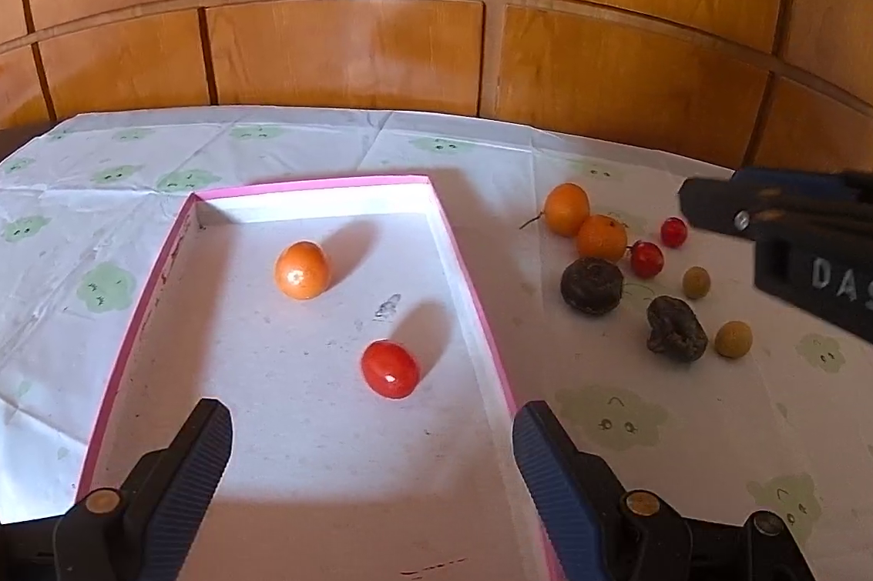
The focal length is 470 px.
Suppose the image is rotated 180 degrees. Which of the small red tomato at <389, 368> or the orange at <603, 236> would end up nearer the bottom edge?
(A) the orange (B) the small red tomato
(A) the orange
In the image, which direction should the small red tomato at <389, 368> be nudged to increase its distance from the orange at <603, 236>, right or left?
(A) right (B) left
(B) left
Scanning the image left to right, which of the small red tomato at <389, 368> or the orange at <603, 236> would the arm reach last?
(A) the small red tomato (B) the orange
(B) the orange
